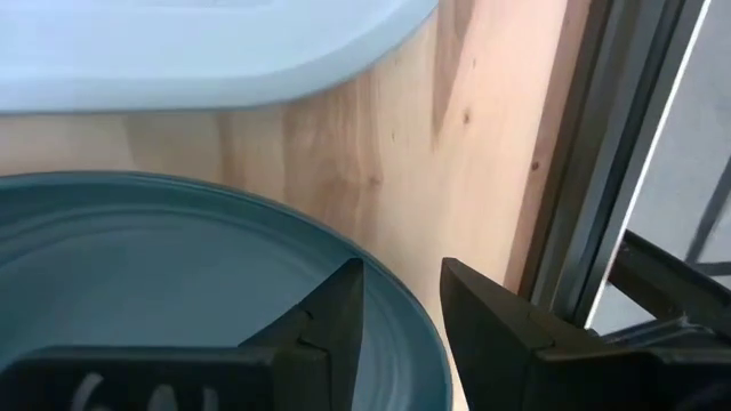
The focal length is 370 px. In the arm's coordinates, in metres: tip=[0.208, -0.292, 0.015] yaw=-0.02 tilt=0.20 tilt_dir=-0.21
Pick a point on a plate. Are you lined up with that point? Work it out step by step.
Plate: at (153, 260)
Spot straight below the gripper: (384, 235)
Error right in the image ≈ -0.075 m
Error up in the image ≈ -0.001 m
Image right, in the arm's axes = (cos(yaw), sin(yaw)) = (cos(-0.02), sin(-0.02)) = (1.000, -0.020)
Image up, in the arm's axes = (-sin(yaw), cos(yaw)) = (0.020, 1.000)
Move = error right × image right + error up × image up = -0.075 × (1.000, -0.020) + (-0.001) × (0.020, 1.000) = (-0.075, 0.001) m
New position = tip + move = (0.208, -0.292) + (-0.075, 0.001) = (0.133, -0.291) m
Length of the move = √((-0.075)² + 0.001²) = 0.075 m
Lined up (within 0.02 m)? 0.075 ≥ 0.02, so no
